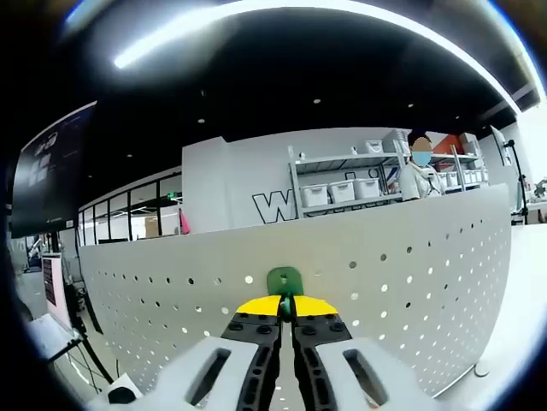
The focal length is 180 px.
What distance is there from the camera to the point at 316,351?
1.97 inches

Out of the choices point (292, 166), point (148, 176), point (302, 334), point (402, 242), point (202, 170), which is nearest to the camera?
point (302, 334)

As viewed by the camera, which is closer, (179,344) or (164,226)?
(179,344)

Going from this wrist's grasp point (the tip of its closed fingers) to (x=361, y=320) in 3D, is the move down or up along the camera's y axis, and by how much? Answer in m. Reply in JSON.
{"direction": "down", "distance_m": 0.034}

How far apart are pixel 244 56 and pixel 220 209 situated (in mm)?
2055

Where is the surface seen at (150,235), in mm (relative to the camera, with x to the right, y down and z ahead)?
(-2962, 571, 3204)

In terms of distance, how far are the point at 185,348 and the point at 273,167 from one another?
2684 mm

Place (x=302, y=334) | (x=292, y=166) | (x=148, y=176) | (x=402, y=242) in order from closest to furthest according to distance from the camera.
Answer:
(x=302, y=334) → (x=402, y=242) → (x=292, y=166) → (x=148, y=176)

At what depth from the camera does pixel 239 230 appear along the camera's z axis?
12.6 centimetres

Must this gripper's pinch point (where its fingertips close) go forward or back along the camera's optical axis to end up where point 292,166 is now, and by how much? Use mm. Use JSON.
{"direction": "forward", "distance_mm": 1924}

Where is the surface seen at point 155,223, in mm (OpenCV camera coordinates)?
(-2829, 282, 3238)

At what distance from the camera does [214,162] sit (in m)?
2.633

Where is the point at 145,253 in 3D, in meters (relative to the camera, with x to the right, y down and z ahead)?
(-0.130, 0.040, 0.131)

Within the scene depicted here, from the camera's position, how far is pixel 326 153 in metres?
2.688

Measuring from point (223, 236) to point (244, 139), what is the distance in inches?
116.19

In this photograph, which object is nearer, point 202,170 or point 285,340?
point 285,340

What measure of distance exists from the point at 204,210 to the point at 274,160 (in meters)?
1.300

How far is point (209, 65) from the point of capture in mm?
1387

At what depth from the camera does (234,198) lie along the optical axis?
2.628 m

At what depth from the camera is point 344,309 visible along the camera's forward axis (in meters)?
0.118

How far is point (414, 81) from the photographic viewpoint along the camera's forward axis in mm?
1586

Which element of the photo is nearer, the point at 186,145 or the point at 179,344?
the point at 179,344

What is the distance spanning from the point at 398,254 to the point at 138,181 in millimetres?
4713

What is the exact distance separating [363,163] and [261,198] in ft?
5.319

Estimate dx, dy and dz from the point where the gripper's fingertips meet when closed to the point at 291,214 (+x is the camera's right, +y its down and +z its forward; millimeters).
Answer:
(92, 7, 2496)

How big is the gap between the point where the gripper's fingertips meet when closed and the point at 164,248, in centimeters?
11.7

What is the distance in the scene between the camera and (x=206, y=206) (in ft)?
8.284
